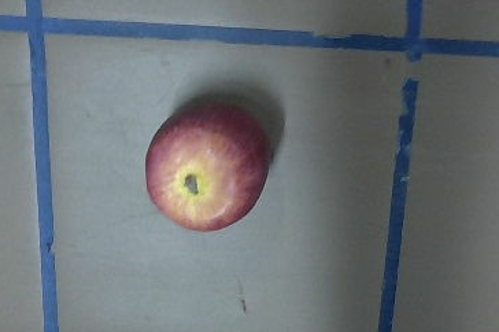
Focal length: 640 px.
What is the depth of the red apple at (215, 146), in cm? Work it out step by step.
Actual span: about 8.0 cm
Endpoints: (178, 223), (236, 106)
Span in pixels = sqrt((236 - 178)^2 + (223 - 106)^2) = 131 px
Distance from the camera = focal length * actual span / span in pixels = 640 * 8.0 / 131 = 39.1 cm
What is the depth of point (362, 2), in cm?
39.8
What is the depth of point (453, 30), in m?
0.403
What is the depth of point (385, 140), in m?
0.423
